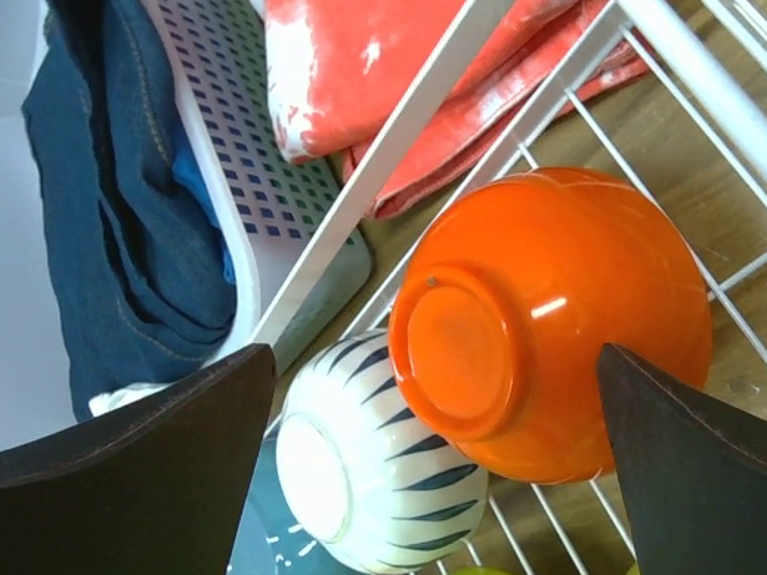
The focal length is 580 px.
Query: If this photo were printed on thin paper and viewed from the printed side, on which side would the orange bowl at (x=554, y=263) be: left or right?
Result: right
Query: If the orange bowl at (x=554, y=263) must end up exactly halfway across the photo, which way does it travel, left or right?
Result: left
